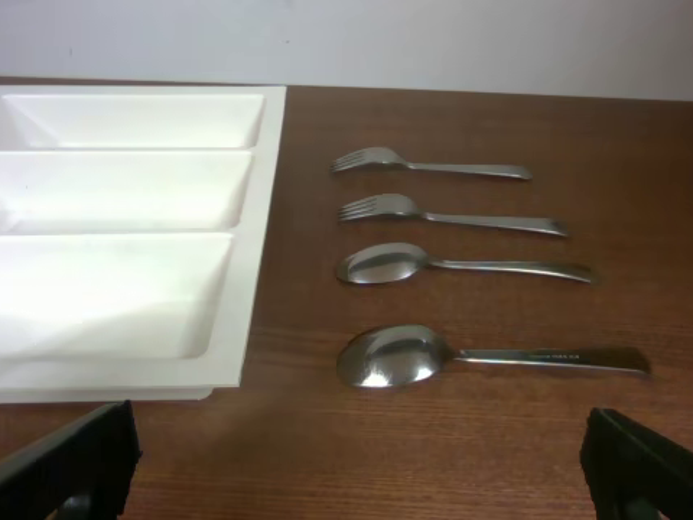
Is pixel (x=690, y=90) set back farther from the camera than pixel (x=643, y=410)? Answer yes or no. -> yes
Is pixel (x=335, y=270) set back farther from the camera than pixel (x=223, y=103)? Answer yes or no. -> no
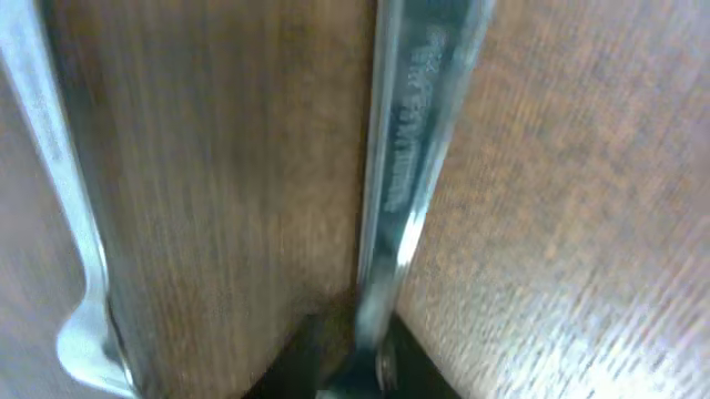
Is pixel (x=191, y=346) set back farther from the camera than pixel (x=209, y=69)? Answer yes or no. -> yes
Is pixel (x=342, y=139) set back farther from the camera than pixel (x=322, y=284)? Answer yes or no. -> no
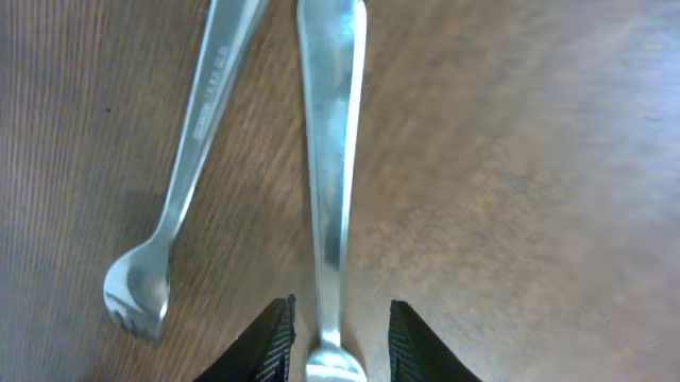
Is pixel (x=81, y=324) set back farther from the camera than pixel (x=375, y=140)? Answer yes or no. -> yes
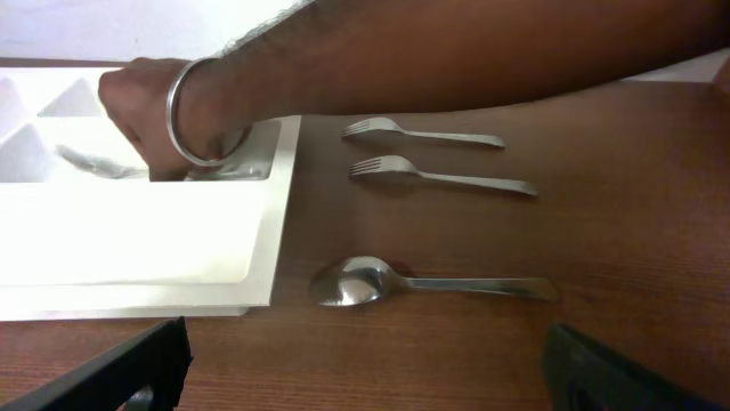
Is pixel (x=281, y=145) set back farther from the camera than pixel (x=359, y=341)? Answer yes or no. -> yes
